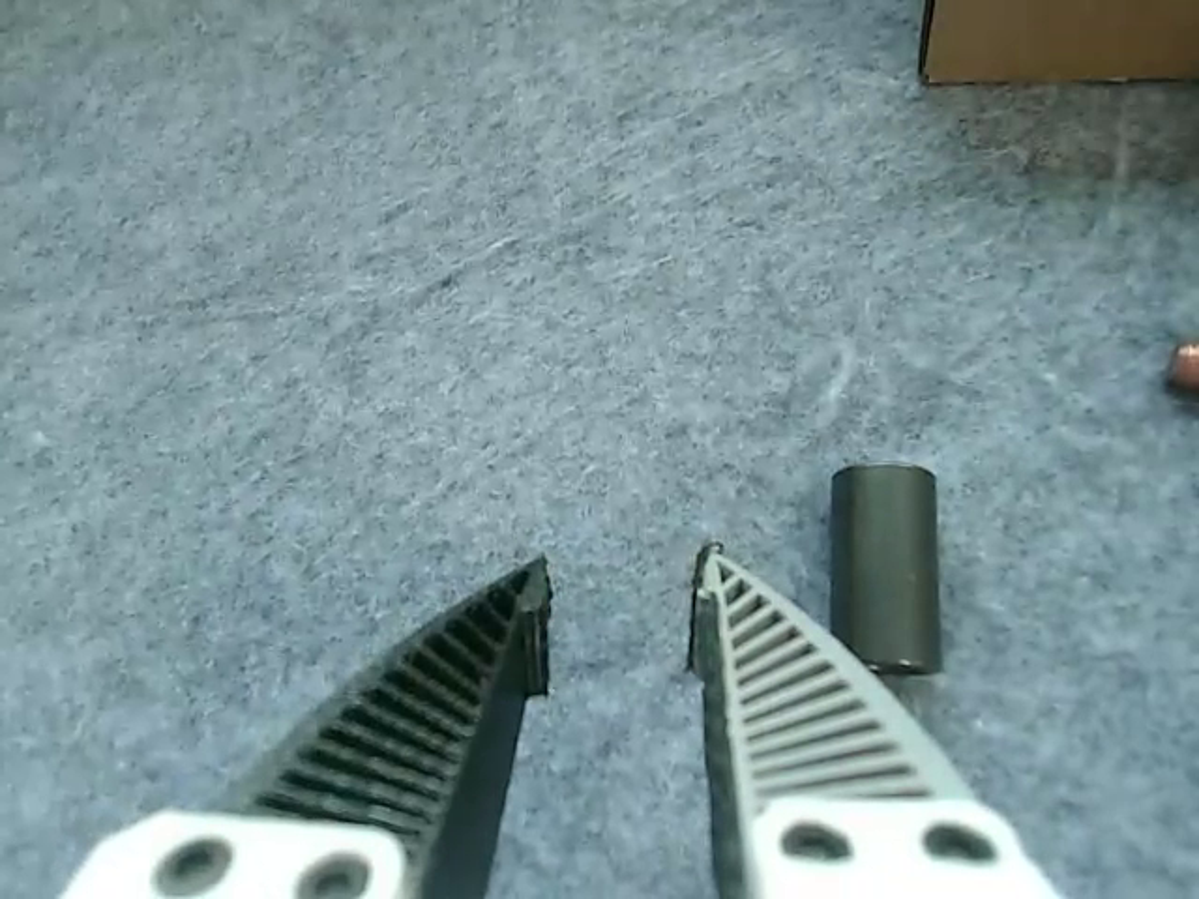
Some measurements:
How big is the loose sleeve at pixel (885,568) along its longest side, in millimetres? 34mm
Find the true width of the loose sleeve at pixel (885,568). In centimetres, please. 1.7cm
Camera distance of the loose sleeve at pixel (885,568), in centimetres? 13.9cm
